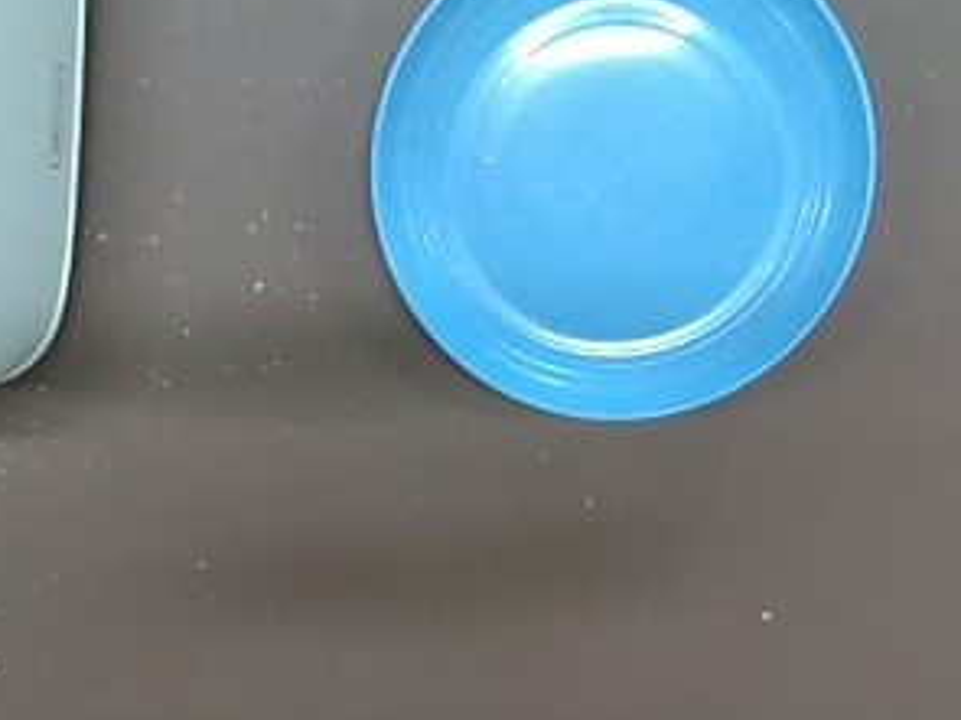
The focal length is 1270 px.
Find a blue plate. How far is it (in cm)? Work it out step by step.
Position in the image: (627, 148)
Opposite edges: (372, 164), (874, 164)
Size in pixels = 874 - 372 = 502 px
Real size ~ 19.7 cm
Distance = focal length * real size / size in pixels = 1270 * 19.7 / 502 = 49.8 cm
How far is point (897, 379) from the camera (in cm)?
54.7
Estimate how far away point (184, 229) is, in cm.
52.1
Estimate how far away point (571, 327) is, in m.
0.527
